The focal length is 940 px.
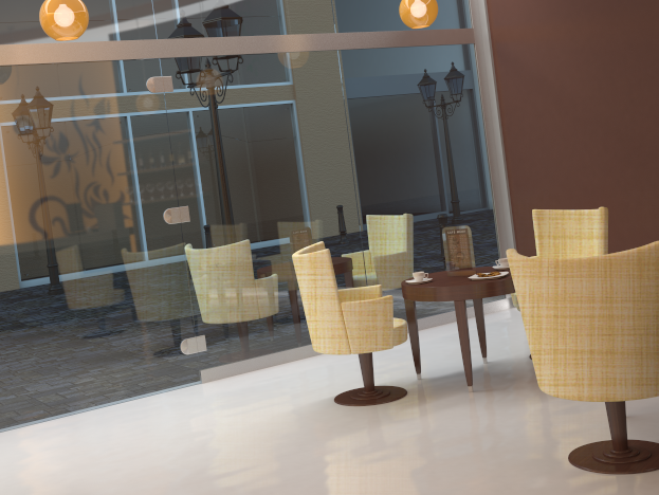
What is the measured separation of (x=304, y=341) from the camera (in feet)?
25.3

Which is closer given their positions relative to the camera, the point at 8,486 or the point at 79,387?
the point at 8,486

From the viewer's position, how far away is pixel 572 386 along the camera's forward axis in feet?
13.8

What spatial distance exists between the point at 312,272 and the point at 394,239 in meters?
2.47

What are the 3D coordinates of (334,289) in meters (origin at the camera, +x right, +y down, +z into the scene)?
(0.03, 0.25, 5.78)

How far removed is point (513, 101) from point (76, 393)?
4.64 meters

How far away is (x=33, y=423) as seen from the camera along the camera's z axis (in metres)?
6.50

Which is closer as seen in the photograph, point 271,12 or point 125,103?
point 125,103

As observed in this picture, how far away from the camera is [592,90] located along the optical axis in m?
7.82

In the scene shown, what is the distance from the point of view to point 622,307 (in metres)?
4.05

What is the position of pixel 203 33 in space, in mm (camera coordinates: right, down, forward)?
(-980, -1669, 7197)

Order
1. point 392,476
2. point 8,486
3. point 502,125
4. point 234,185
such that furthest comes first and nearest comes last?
point 502,125, point 234,185, point 8,486, point 392,476

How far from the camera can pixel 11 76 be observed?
252 inches

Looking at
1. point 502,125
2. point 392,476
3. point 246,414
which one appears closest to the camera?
point 392,476

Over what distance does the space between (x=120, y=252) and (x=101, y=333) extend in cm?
60

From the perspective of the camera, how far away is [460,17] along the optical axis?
8.63 meters

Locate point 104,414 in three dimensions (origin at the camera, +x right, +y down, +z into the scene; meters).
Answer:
(-1.58, 1.16, 6.57)

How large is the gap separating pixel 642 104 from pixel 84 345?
465cm

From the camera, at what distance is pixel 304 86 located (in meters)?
7.70

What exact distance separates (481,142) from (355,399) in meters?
3.53

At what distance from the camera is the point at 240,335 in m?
7.38

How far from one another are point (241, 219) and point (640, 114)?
3251mm

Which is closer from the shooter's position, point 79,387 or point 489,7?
point 79,387
